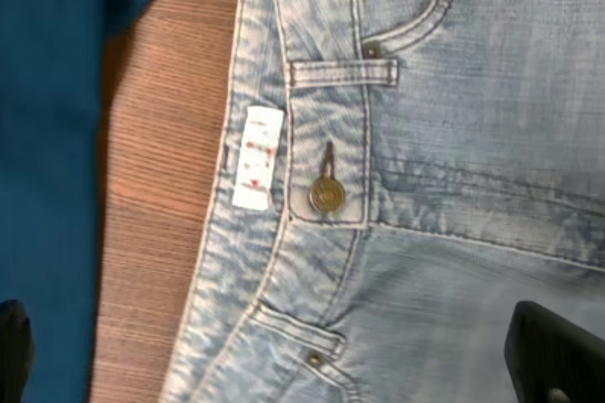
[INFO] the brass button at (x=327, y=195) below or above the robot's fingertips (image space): above
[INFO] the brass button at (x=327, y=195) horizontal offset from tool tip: 0.03 m right
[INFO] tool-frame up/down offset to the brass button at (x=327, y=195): 0.06 m down
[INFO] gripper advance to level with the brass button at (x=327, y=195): 0.14 m
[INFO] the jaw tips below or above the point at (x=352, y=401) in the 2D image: above
